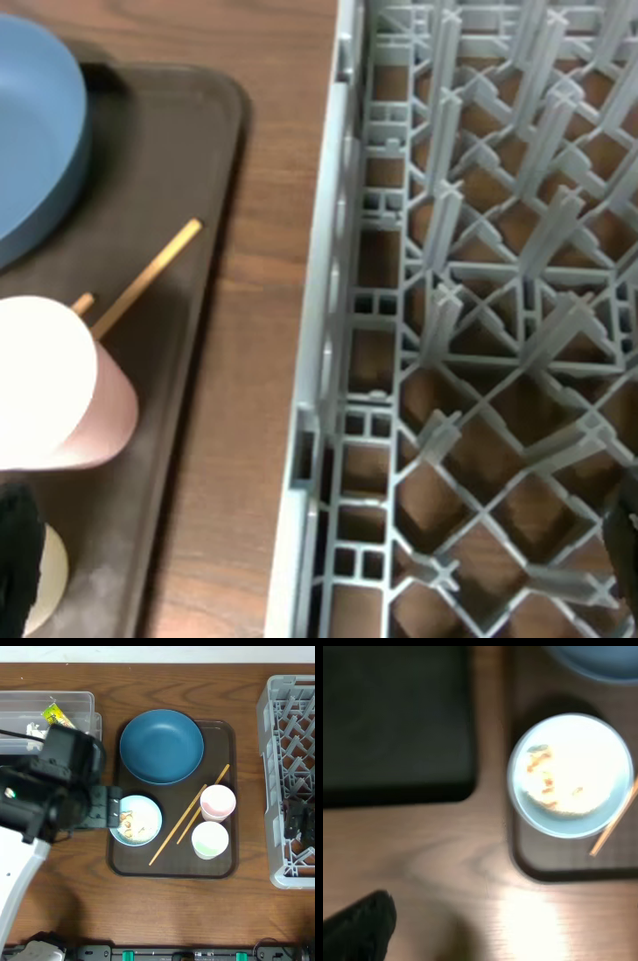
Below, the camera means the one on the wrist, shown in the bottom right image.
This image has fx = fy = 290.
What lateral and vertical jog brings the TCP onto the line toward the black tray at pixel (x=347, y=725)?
left 0.182 m; up 0.015 m
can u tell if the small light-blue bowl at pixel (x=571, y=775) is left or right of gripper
right
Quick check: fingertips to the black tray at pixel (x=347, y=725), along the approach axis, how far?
~0.241 m
